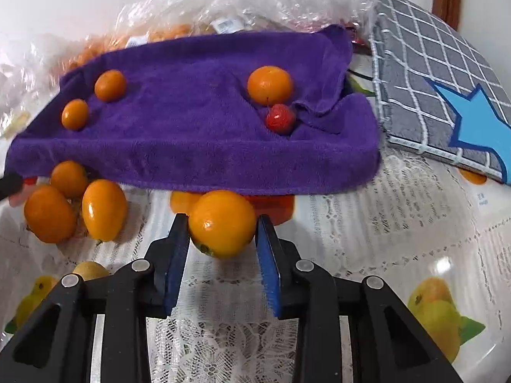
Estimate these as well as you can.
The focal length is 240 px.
(1) Reading the photo as a north-up map, which of the orange seen at 222,225 or the red cherry tomato seen at 280,118 would you reach first when walking in from its southern edge?
Solution: the orange
(2) If something moved straight from the lens to each object at the same pace, which trip, to the red cherry tomato seen at 280,118 or the orange seen at 222,225, would be quicker?
Solution: the orange
(3) After turning the picture upside down, would the red cherry tomato seen at 280,118 end up nearer the bottom edge than the orange seen at 222,225?
Solution: yes
